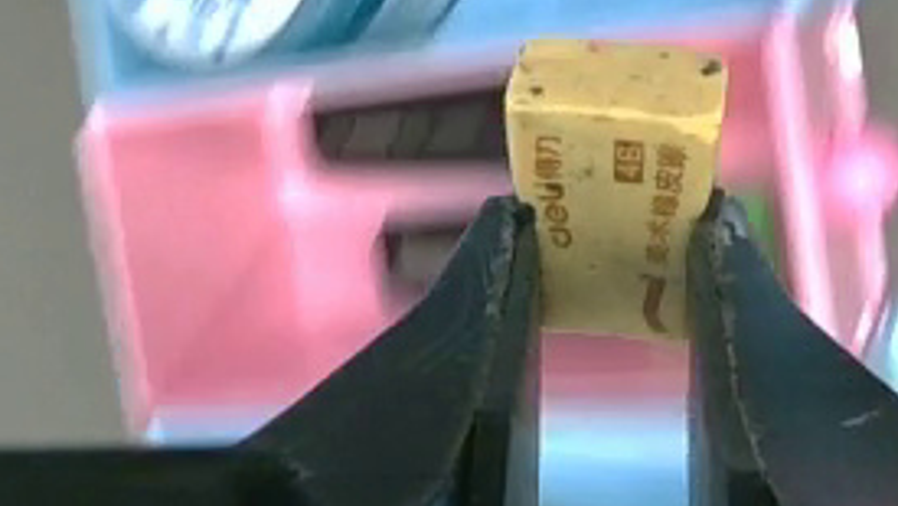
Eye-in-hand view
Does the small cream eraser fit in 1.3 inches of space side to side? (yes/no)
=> Yes
